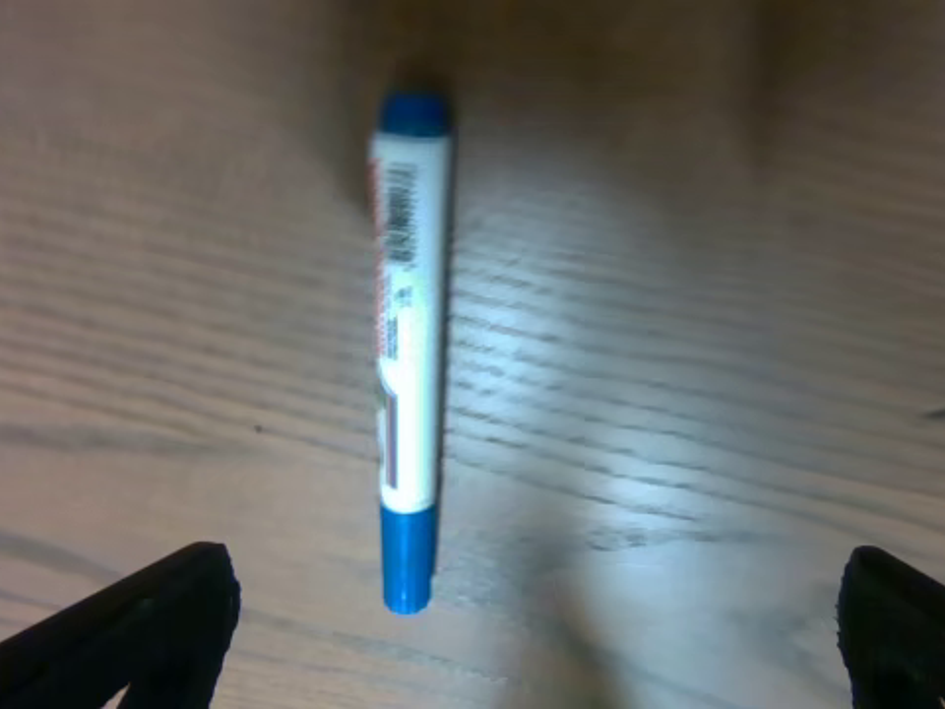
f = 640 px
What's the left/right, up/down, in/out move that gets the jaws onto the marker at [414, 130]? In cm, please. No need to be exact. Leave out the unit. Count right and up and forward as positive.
[-2, 6, 6]
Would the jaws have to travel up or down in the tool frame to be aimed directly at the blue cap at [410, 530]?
down
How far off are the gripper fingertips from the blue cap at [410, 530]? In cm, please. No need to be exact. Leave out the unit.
8
